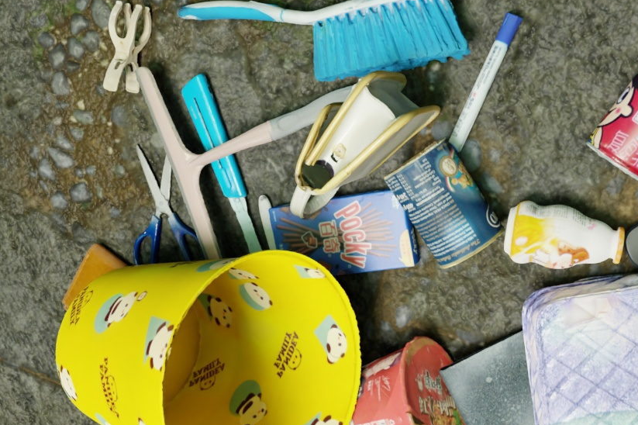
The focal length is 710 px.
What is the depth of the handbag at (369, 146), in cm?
68.6
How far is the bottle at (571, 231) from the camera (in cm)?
69.0
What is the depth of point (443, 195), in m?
0.672
